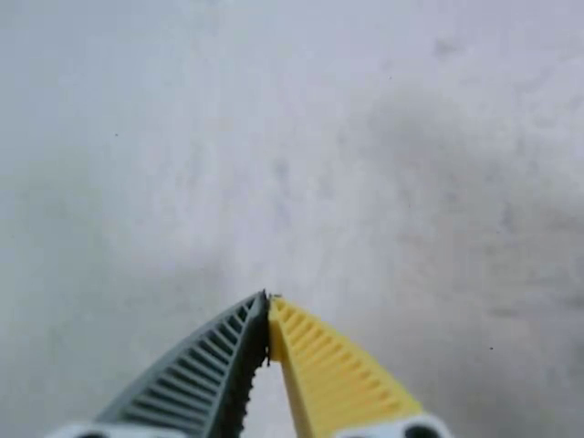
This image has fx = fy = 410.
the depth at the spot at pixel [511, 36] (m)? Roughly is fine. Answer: 0.21 meters
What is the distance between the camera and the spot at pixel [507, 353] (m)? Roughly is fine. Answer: 0.16 meters
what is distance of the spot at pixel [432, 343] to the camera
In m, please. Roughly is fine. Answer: 0.16 meters
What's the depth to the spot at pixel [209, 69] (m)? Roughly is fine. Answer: 0.22 meters
